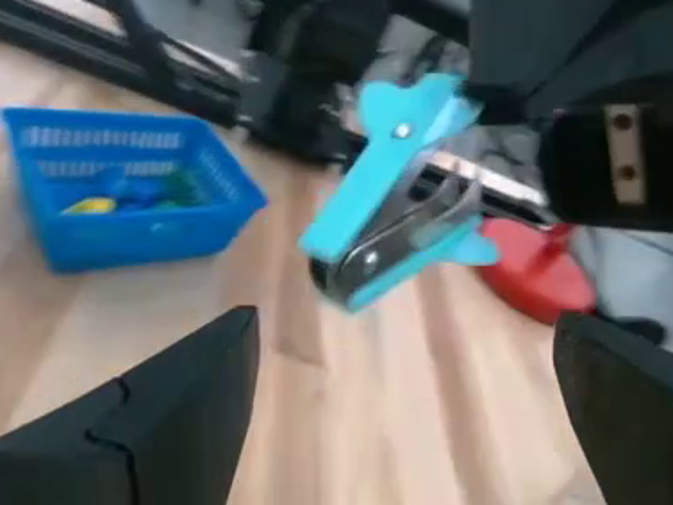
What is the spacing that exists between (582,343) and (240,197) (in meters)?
0.374

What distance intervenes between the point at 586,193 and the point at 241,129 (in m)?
0.434

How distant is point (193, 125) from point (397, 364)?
25.2 centimetres

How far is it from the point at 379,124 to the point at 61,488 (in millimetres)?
99

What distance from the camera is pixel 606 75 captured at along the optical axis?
0.439 feet

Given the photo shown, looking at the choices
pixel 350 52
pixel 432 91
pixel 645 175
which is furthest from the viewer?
pixel 350 52

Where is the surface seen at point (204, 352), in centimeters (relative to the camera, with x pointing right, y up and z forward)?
(-1.9, -1.4, 8.5)

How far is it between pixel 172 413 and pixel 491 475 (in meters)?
0.375

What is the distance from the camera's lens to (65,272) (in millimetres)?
373

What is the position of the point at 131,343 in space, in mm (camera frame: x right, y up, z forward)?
(-123, -54, 354)

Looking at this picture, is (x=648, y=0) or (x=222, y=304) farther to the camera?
(x=222, y=304)

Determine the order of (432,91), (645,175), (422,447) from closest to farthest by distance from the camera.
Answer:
(432,91), (645,175), (422,447)

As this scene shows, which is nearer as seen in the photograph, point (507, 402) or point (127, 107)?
point (507, 402)

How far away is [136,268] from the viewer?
1.316 ft

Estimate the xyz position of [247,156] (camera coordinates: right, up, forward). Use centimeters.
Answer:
(-8.8, 9.6, 58.1)

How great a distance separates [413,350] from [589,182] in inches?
10.90

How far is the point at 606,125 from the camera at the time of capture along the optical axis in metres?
0.194

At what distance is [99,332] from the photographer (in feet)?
1.149

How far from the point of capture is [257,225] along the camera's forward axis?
0.499 meters

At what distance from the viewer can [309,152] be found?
606mm

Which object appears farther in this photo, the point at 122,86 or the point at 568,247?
the point at 568,247

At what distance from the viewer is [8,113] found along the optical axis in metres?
0.378

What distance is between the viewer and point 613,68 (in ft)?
0.443
